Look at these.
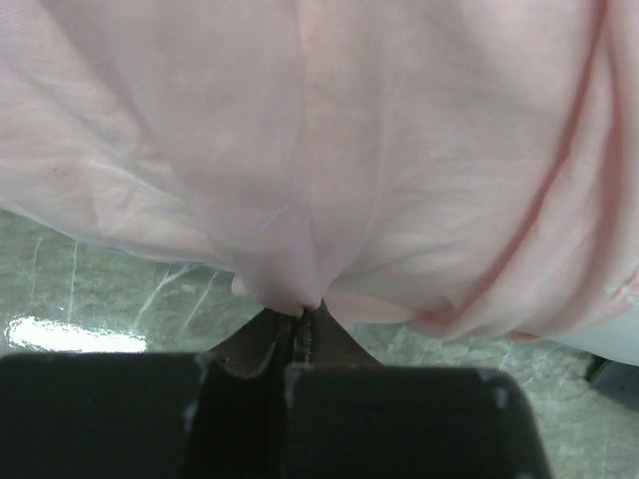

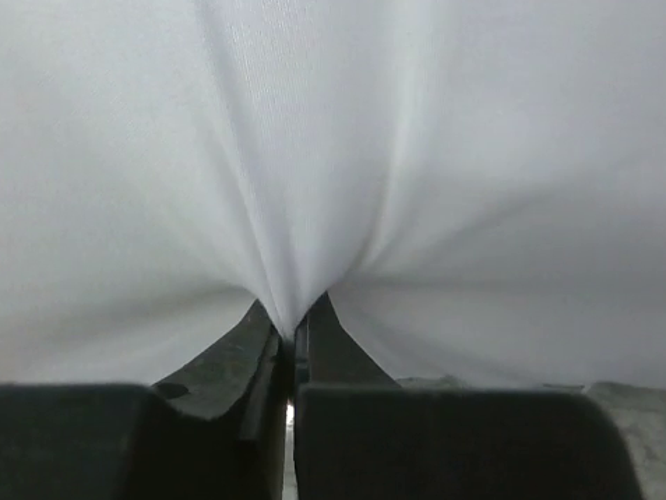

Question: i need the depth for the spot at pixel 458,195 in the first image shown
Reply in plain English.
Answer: Estimated at 17.1 centimetres.

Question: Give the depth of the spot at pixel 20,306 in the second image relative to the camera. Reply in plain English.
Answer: The camera is 23.4 centimetres from the spot at pixel 20,306 in the second image.

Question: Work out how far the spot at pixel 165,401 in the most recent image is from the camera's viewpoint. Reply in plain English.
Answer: Its depth is about 3.9 centimetres.

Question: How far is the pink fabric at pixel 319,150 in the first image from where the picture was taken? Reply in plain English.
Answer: 15.7 centimetres, roughly.

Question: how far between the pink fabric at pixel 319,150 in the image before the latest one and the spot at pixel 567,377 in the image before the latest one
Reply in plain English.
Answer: The distance is about 36.9 centimetres.

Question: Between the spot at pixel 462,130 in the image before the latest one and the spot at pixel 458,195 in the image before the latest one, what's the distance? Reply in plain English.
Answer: I get 2.8 centimetres.

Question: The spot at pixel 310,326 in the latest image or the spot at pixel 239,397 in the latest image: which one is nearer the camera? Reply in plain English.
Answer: That would be the spot at pixel 239,397 in the latest image.

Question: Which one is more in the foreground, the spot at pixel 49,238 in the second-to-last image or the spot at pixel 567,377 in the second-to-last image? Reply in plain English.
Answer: The spot at pixel 49,238 in the second-to-last image.

